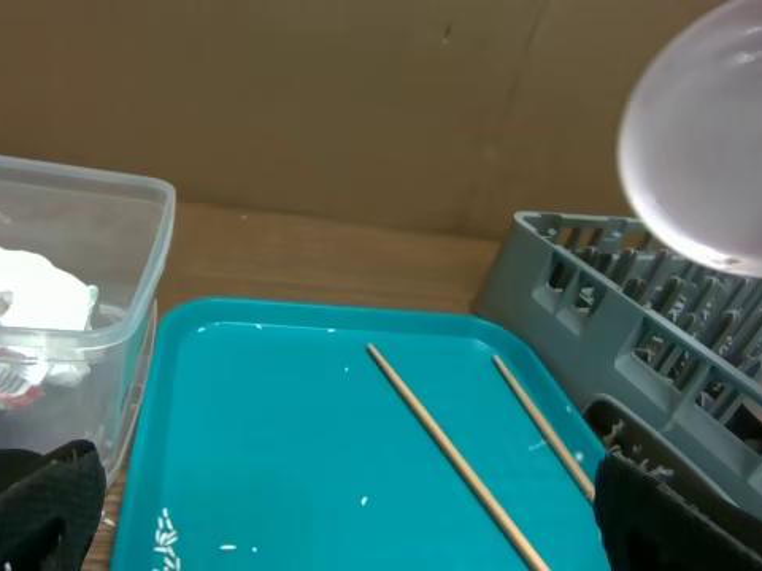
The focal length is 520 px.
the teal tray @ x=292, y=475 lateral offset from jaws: 1.3 in to the left
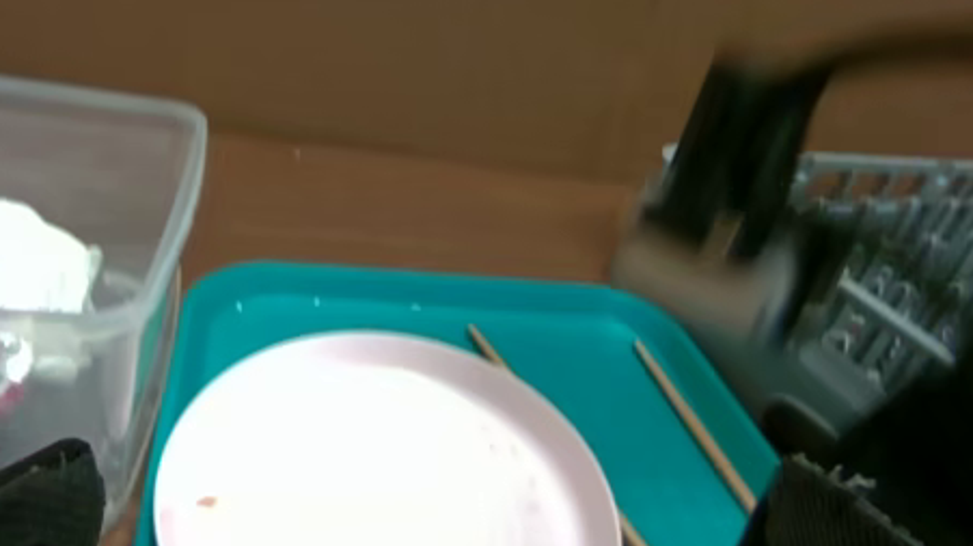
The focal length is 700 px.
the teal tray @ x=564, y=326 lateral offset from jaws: 3.1 in to the right
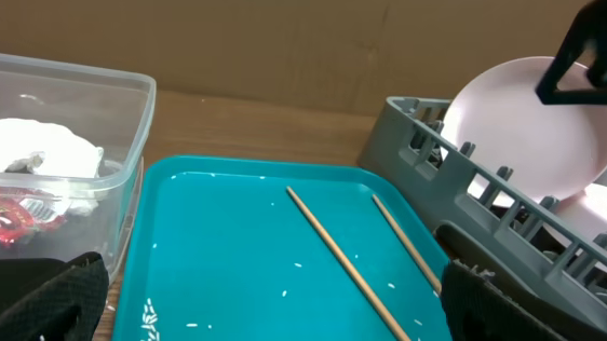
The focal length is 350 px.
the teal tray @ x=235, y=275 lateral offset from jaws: 1.3 in to the left
